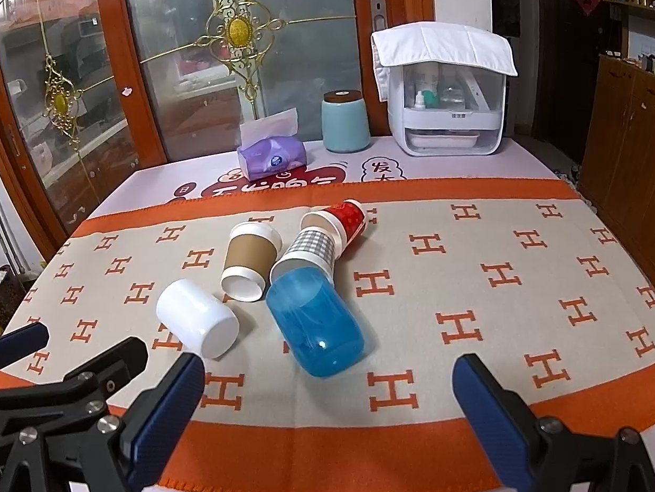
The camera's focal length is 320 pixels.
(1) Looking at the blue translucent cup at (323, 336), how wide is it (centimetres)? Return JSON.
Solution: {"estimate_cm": 6.8}
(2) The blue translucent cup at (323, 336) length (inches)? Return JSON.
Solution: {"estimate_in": 4.5}
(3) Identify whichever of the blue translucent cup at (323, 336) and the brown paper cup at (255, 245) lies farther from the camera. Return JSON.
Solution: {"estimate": "brown paper cup"}
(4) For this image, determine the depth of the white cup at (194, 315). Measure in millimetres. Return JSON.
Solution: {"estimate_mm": 322}
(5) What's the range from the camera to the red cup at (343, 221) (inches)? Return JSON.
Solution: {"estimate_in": 16.4}
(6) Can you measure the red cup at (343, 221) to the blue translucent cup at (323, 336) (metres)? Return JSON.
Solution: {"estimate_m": 0.173}
